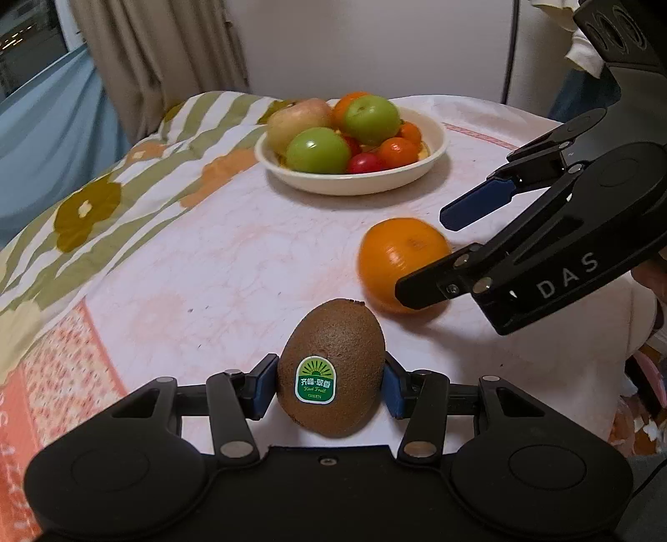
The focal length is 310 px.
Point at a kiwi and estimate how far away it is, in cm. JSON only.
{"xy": [332, 367], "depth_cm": 12.3}
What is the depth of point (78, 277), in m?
0.53
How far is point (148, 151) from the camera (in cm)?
86.9
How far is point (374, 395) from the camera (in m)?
0.13
